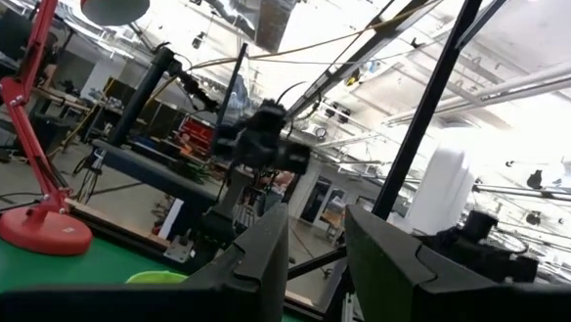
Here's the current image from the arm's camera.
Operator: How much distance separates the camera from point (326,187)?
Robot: 5.00 metres
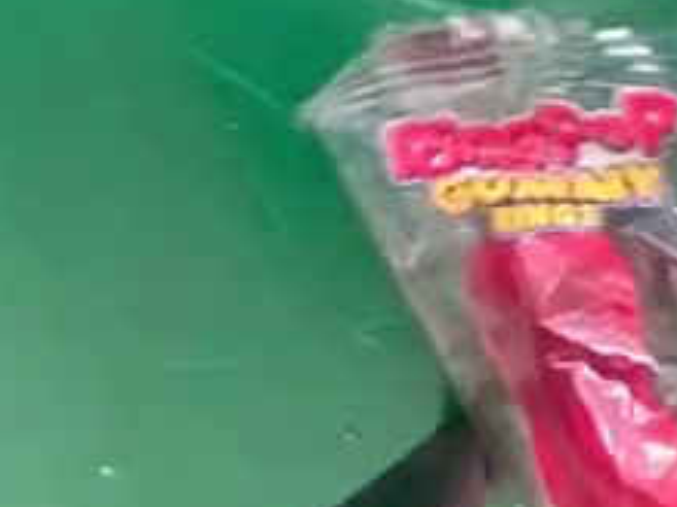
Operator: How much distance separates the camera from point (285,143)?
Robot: 0.10 metres
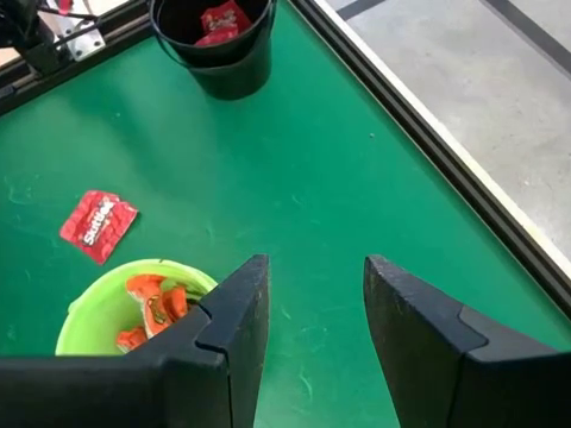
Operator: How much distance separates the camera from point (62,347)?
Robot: 0.32 metres
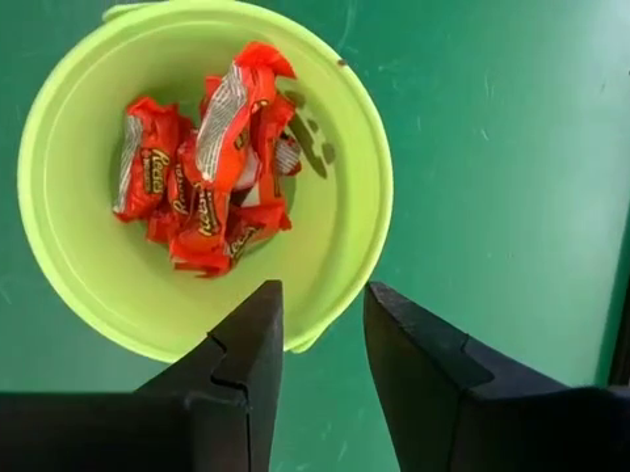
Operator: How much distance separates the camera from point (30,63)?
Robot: 0.24 metres
